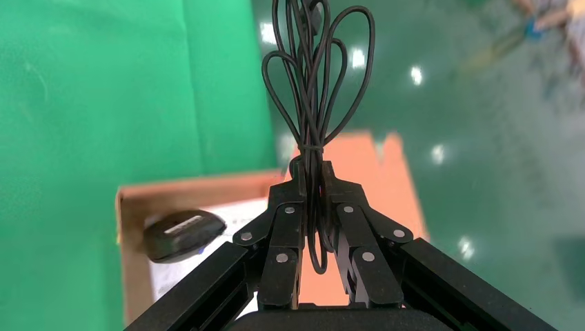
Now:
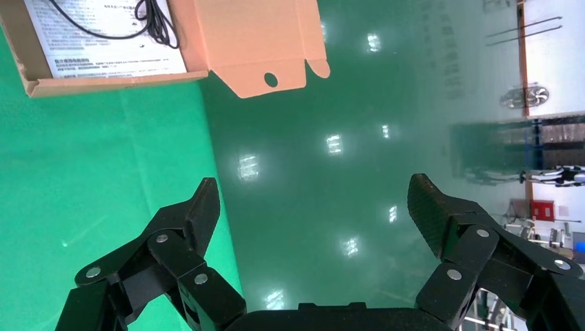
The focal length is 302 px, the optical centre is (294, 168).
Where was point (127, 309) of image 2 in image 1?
on the gripper
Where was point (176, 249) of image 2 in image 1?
on the gripper
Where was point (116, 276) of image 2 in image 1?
on the gripper
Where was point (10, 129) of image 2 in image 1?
out of view
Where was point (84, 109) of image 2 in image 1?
out of view
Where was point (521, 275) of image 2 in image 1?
on the gripper
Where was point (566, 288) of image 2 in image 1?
on the gripper
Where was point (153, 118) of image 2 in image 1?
out of view
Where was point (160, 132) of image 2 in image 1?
out of view
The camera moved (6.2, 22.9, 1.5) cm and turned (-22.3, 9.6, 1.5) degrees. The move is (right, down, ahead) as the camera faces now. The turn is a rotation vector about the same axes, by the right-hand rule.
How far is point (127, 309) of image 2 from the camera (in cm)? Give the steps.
Match in image 1: it moves with the camera, so can't triangulate
Estimated depth ≈ 9.2 cm
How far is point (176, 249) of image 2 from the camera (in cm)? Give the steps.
Match in image 1: it moves with the camera, so can't triangulate
Estimated depth ≈ 9.3 cm
